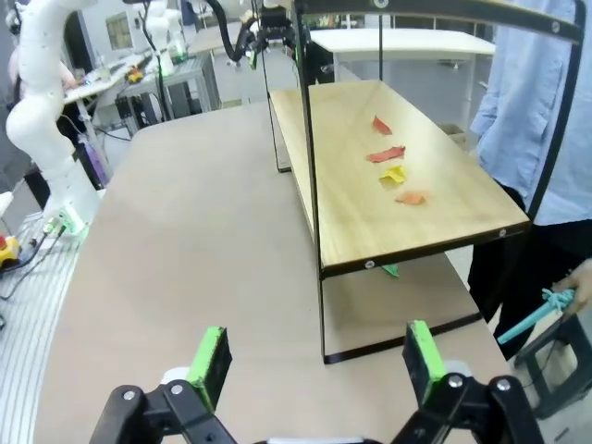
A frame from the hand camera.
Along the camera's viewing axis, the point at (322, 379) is 0.334 meters out.
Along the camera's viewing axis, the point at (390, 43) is 1.522 meters out.
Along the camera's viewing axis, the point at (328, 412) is 0.306 meters out.
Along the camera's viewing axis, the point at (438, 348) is 0.343 meters out.
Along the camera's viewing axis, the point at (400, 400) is 0.305 meters out.
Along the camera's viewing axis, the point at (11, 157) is 2.652 meters out.
